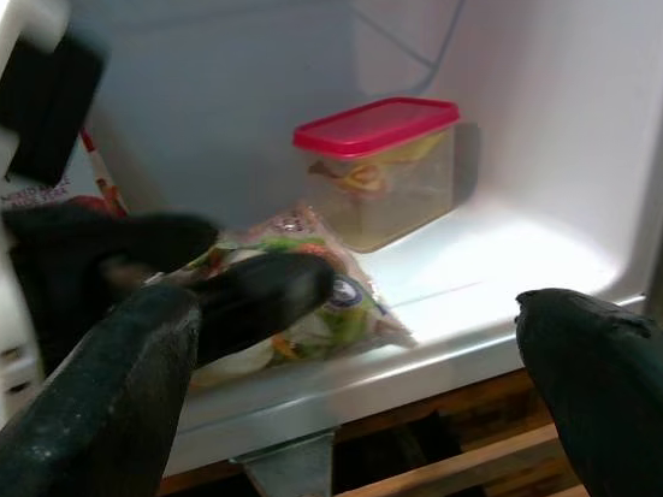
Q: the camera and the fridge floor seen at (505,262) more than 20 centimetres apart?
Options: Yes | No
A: Yes
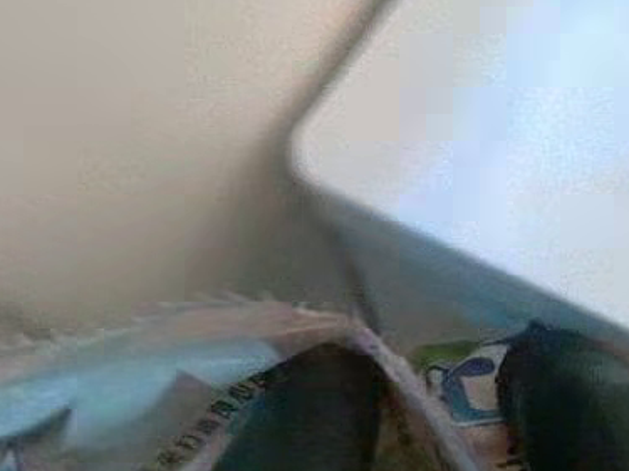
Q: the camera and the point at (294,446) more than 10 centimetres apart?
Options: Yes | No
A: No
